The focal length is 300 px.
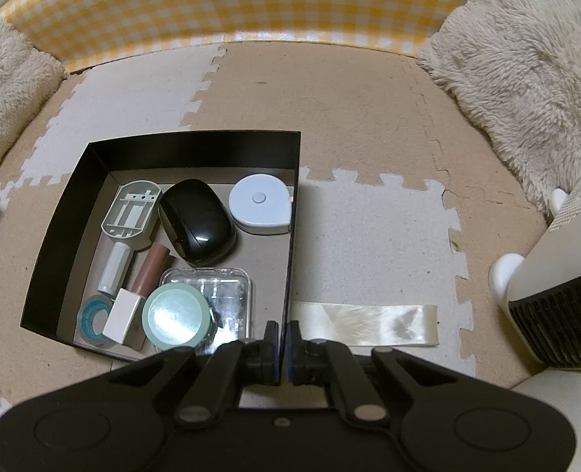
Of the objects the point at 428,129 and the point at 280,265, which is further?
the point at 428,129

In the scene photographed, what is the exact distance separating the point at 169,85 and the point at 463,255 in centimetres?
43.0

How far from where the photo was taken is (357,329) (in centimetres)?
21.5

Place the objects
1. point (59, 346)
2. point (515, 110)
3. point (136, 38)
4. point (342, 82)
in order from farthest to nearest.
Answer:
point (136, 38) > point (342, 82) > point (515, 110) > point (59, 346)

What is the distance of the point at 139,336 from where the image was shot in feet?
0.646

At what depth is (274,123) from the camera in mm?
322

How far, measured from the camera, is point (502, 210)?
0.269m

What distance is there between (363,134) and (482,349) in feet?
0.819

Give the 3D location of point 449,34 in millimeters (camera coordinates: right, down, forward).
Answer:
(229, -296, 315)

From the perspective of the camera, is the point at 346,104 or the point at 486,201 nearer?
the point at 486,201

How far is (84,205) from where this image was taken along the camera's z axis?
0.231 meters

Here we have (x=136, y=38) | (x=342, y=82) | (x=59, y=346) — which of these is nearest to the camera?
(x=59, y=346)

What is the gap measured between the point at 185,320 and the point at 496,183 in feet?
1.139

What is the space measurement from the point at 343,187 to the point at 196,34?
1.299ft

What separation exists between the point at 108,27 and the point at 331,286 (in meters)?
0.566

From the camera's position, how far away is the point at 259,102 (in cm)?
34.2

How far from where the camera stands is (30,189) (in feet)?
0.976

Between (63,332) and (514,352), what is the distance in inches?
15.85

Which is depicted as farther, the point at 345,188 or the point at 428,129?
the point at 428,129

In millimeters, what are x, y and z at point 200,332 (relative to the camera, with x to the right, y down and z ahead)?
(-59, 63, 183)

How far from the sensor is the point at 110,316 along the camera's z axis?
0.189 m

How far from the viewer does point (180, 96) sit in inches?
14.06

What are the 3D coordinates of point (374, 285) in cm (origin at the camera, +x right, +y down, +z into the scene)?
(6.8, 4.0, 23.4)
